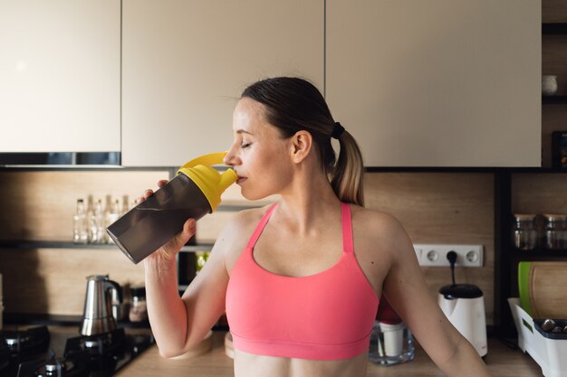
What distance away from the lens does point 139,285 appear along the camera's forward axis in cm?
194

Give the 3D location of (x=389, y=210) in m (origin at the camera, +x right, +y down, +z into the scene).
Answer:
(0.42, 0.09, 1.90)

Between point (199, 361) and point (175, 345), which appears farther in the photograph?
point (199, 361)

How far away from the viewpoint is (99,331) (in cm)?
174

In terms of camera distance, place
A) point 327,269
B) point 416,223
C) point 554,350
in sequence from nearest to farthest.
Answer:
point 327,269 < point 554,350 < point 416,223

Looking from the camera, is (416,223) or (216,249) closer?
(216,249)

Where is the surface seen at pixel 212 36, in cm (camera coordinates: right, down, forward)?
(-23, -50, 156)

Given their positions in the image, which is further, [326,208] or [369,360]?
[369,360]

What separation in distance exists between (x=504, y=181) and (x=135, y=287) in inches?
58.0

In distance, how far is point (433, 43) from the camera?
1.51m

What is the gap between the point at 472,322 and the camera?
61.4 inches

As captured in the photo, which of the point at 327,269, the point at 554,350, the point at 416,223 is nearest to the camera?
the point at 327,269

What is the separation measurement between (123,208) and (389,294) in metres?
1.27

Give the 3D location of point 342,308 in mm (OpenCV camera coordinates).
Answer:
(123, 250, 991)

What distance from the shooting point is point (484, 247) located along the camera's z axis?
1873 millimetres

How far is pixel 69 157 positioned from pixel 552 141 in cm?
176

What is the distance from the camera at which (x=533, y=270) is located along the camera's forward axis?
168 cm

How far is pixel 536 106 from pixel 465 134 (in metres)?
0.24

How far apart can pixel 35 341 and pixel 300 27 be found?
1.46 meters

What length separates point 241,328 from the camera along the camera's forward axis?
103 centimetres

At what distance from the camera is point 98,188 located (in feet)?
6.60

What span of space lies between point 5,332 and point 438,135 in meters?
1.65

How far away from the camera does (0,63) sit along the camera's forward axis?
1646 mm
